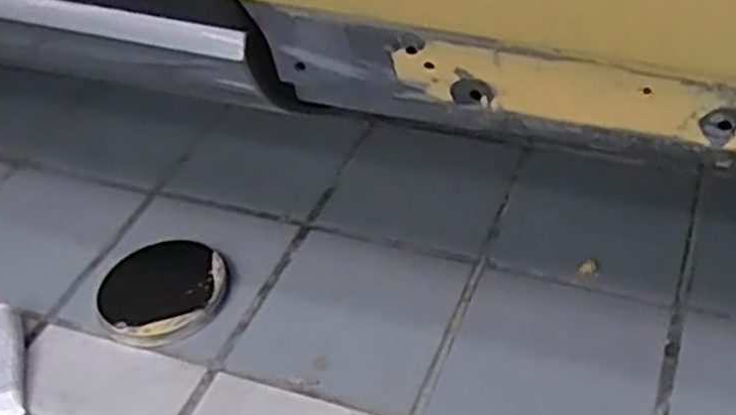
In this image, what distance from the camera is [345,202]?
0.970m

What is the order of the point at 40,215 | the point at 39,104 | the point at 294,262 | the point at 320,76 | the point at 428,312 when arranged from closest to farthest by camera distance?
the point at 320,76 → the point at 428,312 → the point at 294,262 → the point at 40,215 → the point at 39,104

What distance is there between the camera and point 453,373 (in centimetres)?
77.1

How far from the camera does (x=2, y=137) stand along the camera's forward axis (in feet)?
3.636

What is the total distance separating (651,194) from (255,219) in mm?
466

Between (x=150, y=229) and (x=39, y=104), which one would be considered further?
(x=39, y=104)

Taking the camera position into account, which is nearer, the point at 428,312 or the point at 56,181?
the point at 428,312

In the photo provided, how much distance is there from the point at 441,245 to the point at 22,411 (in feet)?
1.497

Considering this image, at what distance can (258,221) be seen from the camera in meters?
0.959

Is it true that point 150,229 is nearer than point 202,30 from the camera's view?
No

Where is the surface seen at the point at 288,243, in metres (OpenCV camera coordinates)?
(-0.091, 0.041, 0.929)

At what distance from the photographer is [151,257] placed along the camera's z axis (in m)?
0.912

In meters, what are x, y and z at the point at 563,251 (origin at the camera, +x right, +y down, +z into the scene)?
(0.213, 0.048, 0.860)

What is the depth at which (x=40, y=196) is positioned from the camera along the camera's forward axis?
104.7 centimetres

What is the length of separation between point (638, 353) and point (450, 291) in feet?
0.660

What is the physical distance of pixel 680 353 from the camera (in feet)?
2.476

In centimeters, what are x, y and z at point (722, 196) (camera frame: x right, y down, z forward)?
(40.9, -1.2, 90.1)

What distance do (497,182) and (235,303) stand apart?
1.110 feet

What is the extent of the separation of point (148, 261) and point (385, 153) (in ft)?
1.052

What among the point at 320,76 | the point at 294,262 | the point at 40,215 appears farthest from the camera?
the point at 40,215

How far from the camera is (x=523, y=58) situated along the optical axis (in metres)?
0.493

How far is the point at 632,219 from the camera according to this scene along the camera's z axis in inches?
34.98

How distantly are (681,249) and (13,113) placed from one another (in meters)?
0.877
